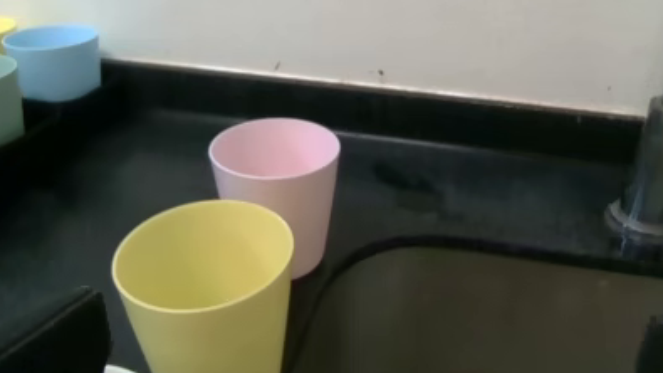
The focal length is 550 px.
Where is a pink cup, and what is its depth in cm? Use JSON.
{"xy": [272, 155], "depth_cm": 35.7}
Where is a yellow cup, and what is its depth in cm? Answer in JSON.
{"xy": [202, 259], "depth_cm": 27.5}
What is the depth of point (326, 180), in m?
0.32
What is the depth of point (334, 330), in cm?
33.7
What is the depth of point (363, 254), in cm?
36.9
